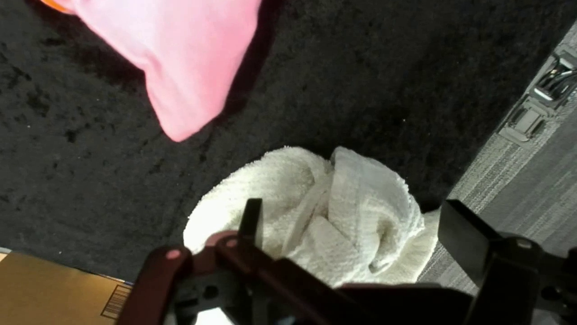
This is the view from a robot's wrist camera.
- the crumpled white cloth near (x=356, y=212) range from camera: 14.9 centimeters.
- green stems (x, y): Not in this picture.
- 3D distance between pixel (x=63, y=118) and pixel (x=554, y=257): 25.1 centimeters.
